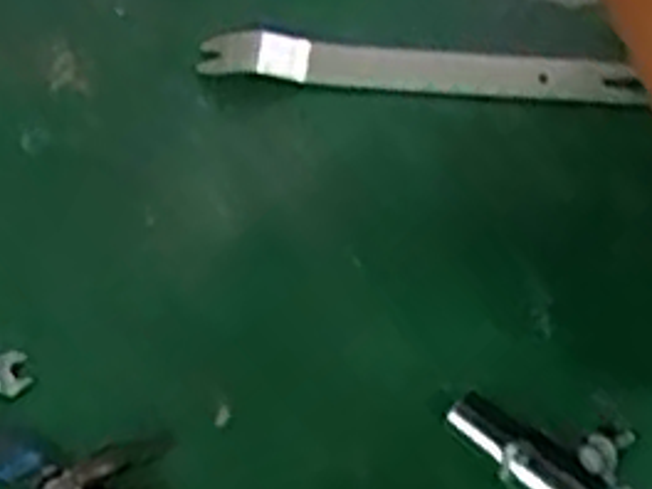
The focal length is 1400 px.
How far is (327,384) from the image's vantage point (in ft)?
2.318

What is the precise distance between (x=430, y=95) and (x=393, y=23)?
4.5 cm

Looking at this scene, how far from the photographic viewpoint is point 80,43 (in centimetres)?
74.4

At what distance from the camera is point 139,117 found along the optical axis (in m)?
0.734

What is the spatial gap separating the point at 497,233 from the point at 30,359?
241mm

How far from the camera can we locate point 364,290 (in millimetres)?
713

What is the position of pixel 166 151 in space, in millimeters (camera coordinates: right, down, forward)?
(-83, -48, 732)

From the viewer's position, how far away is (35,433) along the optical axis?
0.701 meters

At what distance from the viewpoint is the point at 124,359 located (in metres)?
0.706

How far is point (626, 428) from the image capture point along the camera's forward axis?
0.682 meters

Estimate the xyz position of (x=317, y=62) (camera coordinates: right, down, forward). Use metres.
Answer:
(-0.005, -0.094, 0.724)

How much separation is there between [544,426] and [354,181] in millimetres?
155

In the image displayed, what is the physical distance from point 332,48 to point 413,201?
0.091 m

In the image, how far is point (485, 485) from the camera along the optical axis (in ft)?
2.250

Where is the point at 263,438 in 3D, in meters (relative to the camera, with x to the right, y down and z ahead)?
(-0.030, 0.094, 0.703)

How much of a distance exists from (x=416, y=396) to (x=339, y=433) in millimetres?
42

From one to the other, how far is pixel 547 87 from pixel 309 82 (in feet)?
0.402

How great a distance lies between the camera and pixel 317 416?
0.704m
